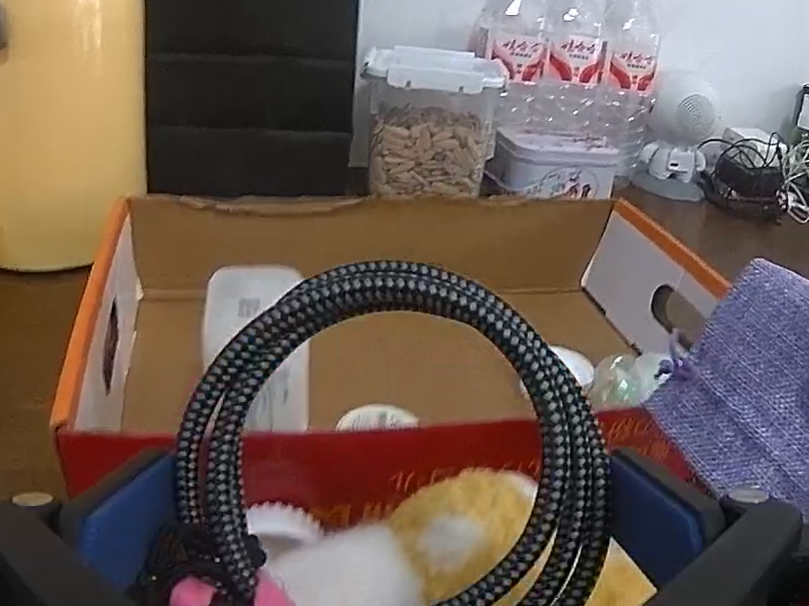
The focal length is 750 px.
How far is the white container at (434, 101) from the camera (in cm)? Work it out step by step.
Actual span ≈ 10.4 cm
Opposite edges: (370, 120), (493, 122)
Apparent span = √((493 − 370)² + (122 − 120)²) = 123 px
Distance = focal length × actual span / apparent span = 750 × 10.4 / 123 = 63.4 cm
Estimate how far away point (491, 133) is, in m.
0.693
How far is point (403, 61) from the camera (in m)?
0.621
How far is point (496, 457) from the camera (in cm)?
27.1
